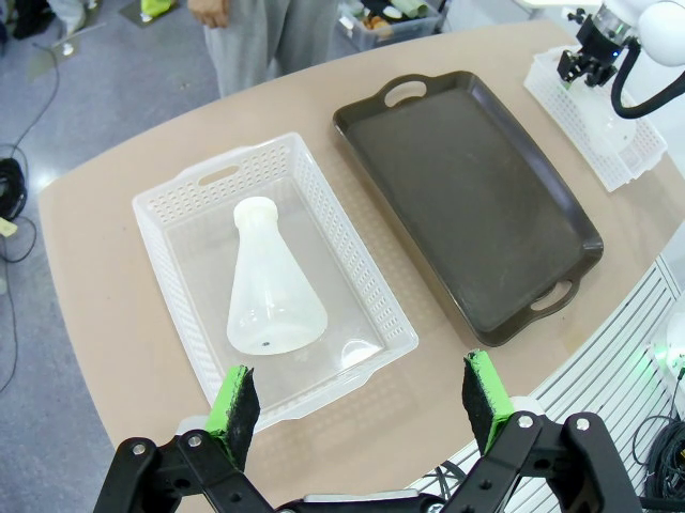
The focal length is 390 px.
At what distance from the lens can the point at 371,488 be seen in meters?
0.395

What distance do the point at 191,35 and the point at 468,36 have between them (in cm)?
165.1

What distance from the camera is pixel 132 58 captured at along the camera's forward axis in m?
1.637

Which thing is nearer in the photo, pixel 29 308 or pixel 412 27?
pixel 29 308

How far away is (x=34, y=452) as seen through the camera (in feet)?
3.338

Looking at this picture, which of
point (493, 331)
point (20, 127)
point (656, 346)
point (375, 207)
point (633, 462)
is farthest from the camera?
point (20, 127)

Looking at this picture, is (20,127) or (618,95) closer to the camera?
(618,95)

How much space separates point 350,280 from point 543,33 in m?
0.781

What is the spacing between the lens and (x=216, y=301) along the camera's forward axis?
0.444 m

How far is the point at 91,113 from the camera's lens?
1.512 m

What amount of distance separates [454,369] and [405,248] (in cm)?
16.6

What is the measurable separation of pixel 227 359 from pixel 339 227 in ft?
0.656

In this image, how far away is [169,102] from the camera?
61.23 inches

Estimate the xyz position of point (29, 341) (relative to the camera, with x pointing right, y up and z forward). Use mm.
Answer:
(-1239, -317, 1156)

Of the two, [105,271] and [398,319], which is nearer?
[398,319]

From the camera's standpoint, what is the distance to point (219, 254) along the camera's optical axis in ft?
1.521

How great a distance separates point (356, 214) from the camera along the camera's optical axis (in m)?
0.506

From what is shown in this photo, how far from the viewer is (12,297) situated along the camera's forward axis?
1195 mm

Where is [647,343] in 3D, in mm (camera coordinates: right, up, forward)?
(663, -180, 648)

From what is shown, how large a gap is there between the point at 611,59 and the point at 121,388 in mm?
902

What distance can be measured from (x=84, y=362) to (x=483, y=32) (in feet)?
3.007

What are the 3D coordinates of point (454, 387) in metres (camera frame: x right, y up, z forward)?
(0.137, -0.155, 0.446)

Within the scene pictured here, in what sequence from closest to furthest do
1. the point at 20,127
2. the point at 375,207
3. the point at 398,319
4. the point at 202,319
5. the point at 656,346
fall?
the point at 398,319 → the point at 202,319 → the point at 375,207 → the point at 656,346 → the point at 20,127
